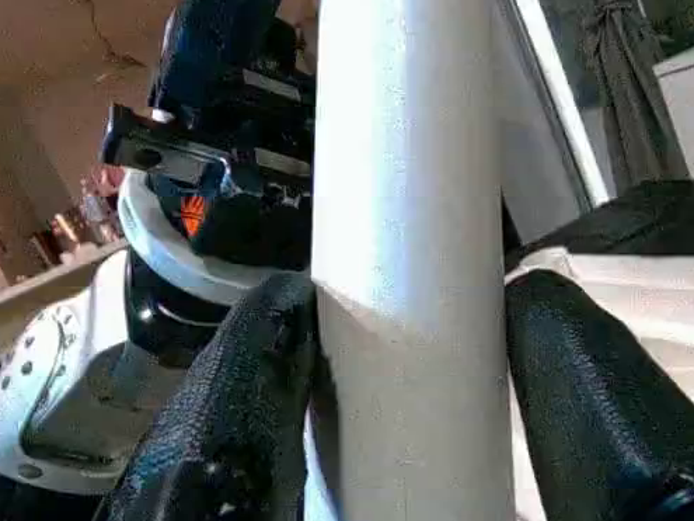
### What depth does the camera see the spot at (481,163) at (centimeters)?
10.3cm

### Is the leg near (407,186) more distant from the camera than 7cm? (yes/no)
Yes

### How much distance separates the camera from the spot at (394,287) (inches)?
3.8in

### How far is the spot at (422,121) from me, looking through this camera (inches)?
4.0in

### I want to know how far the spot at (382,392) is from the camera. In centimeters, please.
9.3cm

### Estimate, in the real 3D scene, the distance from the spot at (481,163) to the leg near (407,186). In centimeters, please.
1.6cm

